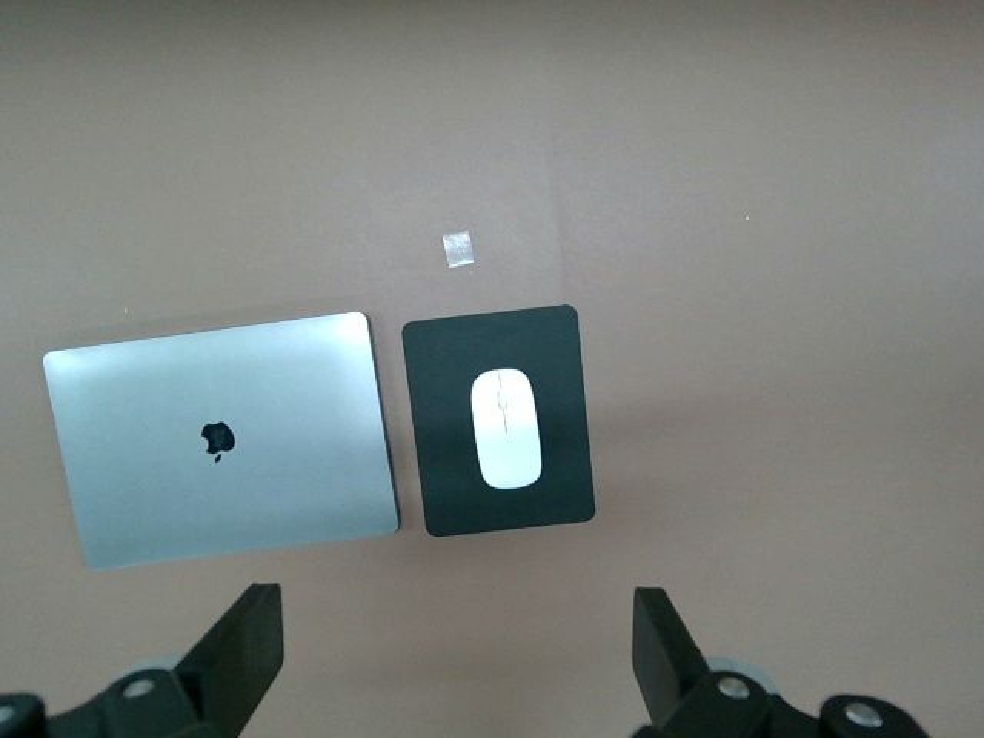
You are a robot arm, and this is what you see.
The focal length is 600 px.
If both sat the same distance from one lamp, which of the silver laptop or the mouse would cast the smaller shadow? The mouse.
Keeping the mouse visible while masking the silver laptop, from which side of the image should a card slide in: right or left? Left.
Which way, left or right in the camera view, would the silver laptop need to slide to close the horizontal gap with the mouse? Right.
